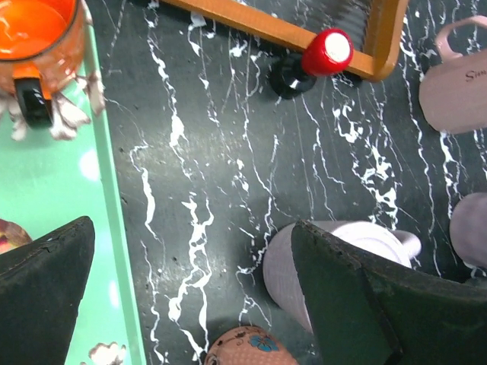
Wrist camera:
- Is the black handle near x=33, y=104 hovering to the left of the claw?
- Yes.
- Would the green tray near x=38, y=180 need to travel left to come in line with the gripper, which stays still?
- No.
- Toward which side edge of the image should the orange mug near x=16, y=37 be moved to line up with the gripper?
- Right.
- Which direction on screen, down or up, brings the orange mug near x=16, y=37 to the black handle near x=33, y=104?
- Down.
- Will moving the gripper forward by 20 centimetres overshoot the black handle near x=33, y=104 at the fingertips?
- Yes.
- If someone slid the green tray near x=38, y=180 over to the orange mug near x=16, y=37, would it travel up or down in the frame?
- Up.
